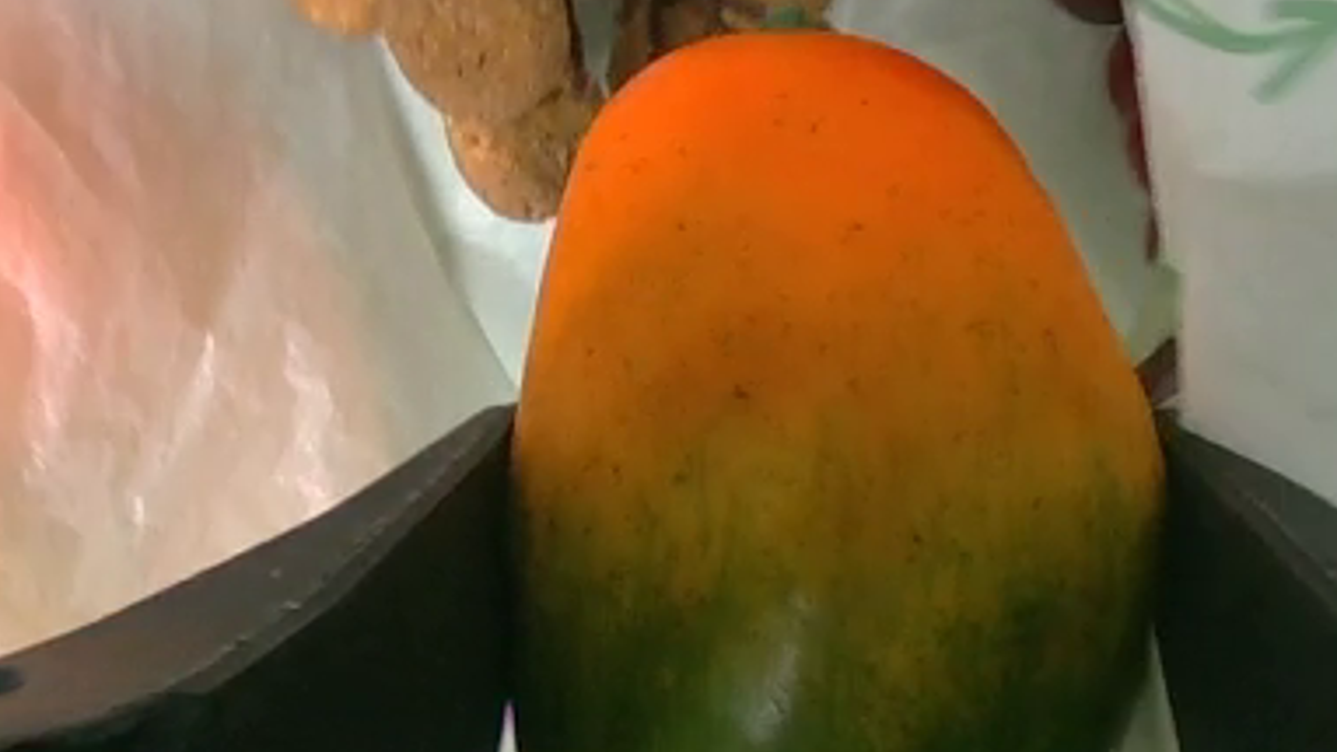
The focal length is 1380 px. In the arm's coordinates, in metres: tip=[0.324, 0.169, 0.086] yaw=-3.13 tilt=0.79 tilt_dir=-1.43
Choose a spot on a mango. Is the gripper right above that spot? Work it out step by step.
Mango: pixel (831, 484)
Where the gripper would land: (814, 420)
Error right in the picture ≈ 0.006 m
Error up in the picture ≈ 0.002 m
Picture right, in the arm's axes = (cos(yaw), sin(yaw)) = (cos(-3.13), sin(-3.13)) = (-1.000, -0.012)
Picture up, in the arm's axes = (-sin(yaw), cos(yaw)) = (0.012, -1.000)
Move = error right · picture right + error up · picture up = 0.006 · (-1.000, -0.012) + 0.002 · (0.012, -1.000) = (-0.006, -0.002) m
Target = tip + move = (0.324, 0.169) + (-0.006, -0.002) = (0.318, 0.167) m
Length of the move = √((-0.006)² + (-0.002)²) = 0.006 m
Lined up (within 0.02 m)? 0.006 < 0.02, so yes
